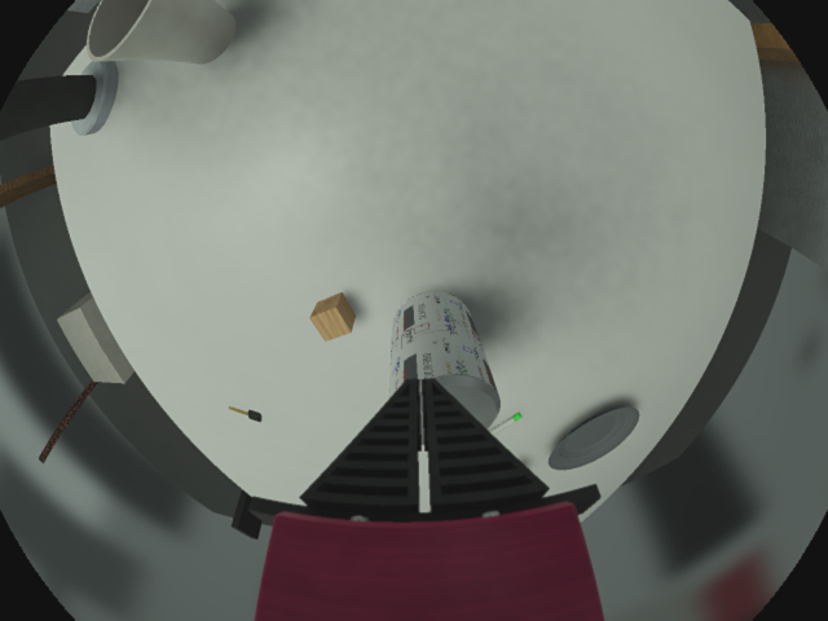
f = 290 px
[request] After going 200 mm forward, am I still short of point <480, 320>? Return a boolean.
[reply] false
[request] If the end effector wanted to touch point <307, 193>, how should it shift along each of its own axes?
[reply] 85 mm left; 65 mm up; 132 mm forward
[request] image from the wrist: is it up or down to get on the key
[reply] down
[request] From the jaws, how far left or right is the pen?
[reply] 119 mm right
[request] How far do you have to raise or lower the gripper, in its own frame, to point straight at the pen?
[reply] 217 mm down
